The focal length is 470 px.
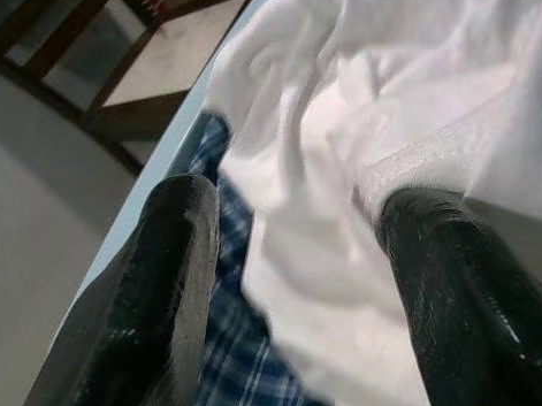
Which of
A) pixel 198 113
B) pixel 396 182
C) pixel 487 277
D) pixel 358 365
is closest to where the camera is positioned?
pixel 487 277

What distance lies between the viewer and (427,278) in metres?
0.08

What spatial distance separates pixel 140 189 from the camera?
0.28 metres

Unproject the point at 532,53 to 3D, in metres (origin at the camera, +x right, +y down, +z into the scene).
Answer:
(0.049, -0.028, 0.085)

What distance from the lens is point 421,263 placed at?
0.08m

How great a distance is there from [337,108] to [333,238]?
53 millimetres

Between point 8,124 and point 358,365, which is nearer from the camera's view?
point 358,365

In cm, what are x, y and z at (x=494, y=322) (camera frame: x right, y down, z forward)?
(2.9, 1.6, 6.1)

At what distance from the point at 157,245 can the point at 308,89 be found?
0.16 meters

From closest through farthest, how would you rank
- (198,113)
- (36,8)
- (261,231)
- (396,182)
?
(396,182), (261,231), (198,113), (36,8)

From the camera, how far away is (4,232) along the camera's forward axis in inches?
35.30

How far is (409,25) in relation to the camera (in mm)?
187

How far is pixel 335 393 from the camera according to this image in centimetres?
17.3

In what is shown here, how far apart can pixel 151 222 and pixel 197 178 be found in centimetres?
2.2

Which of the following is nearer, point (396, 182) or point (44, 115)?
point (396, 182)

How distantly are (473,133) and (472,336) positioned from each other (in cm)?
4.5

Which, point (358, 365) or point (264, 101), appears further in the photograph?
point (264, 101)

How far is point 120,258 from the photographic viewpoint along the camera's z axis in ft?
0.23

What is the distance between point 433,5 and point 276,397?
0.575 feet

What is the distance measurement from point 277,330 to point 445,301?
135 mm

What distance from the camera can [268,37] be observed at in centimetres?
20.3

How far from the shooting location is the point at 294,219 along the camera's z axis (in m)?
0.20

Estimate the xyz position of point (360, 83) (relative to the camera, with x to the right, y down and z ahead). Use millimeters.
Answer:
(36, -49, 185)
